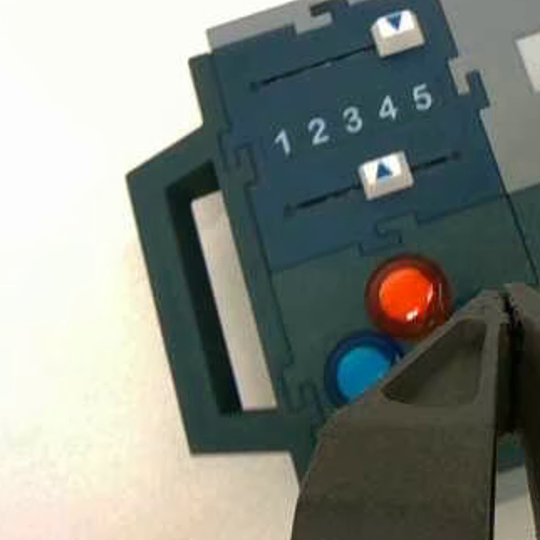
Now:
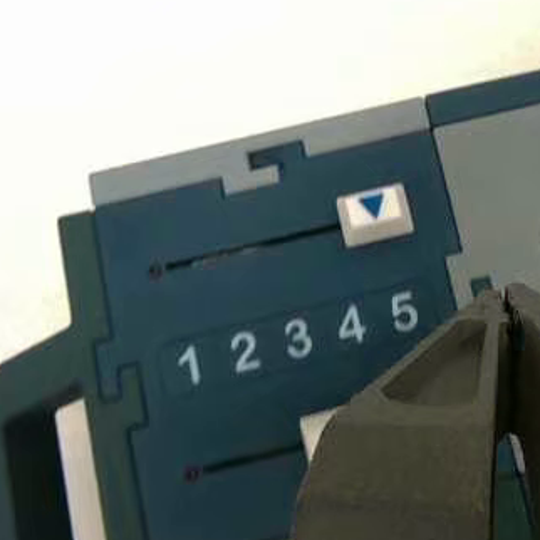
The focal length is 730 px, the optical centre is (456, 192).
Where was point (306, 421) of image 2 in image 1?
[362, 168]
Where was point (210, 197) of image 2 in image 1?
[287, 36]
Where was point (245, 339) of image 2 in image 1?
[317, 123]
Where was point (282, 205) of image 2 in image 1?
[335, 37]
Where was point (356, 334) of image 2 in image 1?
[391, 114]
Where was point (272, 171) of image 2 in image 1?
[327, 17]
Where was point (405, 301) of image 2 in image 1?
[422, 90]
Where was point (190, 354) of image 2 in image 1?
[282, 135]
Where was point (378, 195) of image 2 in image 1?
[398, 16]
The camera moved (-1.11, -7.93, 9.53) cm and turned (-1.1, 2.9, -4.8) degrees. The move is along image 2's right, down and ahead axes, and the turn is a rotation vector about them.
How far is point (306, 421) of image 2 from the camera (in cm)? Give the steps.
Same point in image 1: (362, 168)
Lens distortion: small
Corrected for the turn = (362, 168) rotated by (1.1, -2.9, 4.8) degrees = (327, 144)
Disparity in y = 144 - 421 = -277 px
Pixels from centre = 144 - 192 = -48 px
Depth = (focal length * move down - pixels from centre * move ahead) / disparity = (730 * (-7.93) - (-48) * 9.53) / (-277) = (-5788.9 - (-457.44)) / (-277) = -5331.46 / (-277) = 19.2 cm
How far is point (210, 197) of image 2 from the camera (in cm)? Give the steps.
Same point in image 1: (287, 36)
Lens distortion: small
Corrected for the turn = (287, 36) rotated by (1.1, -2.9, 4.8) degrees = (261, 4)
Disparity in y = 4 - 197 = -193 px
Pixels from centre = 4 - 192 = -188 px
Depth = (focal length * move down - pixels from centre * move ahead) / disparity = (730 * (-7.93) - (-188) * 9.53) / (-193) = (-5788.9 - (-1791.64)) / (-193) = -3997.26 / (-193) = 20.7 cm
